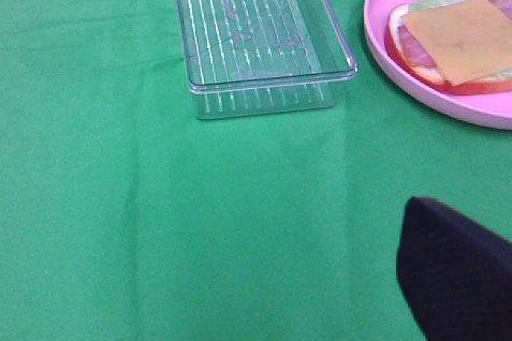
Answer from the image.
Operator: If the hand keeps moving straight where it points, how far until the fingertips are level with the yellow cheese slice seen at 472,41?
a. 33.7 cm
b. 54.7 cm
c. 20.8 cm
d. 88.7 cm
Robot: a
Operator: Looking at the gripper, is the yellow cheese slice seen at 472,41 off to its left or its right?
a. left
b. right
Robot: b
